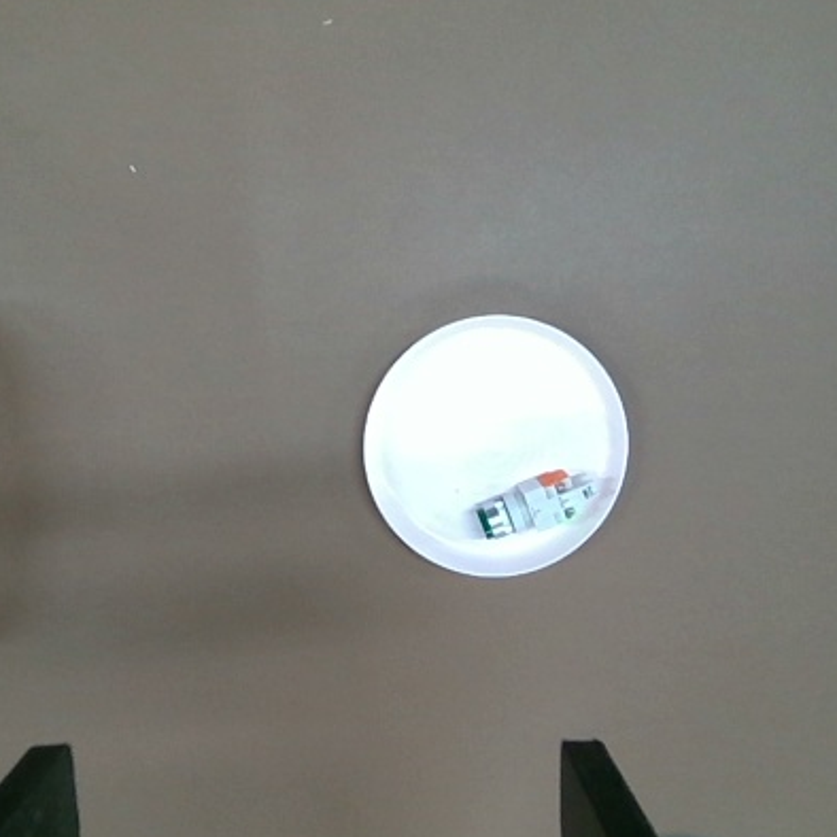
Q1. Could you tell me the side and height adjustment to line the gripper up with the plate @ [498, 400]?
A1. 10.5 centimeters right, 5.0 centimeters up.

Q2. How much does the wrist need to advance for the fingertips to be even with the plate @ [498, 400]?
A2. About 43.2 centimeters.

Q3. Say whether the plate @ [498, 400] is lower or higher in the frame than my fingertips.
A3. Higher.

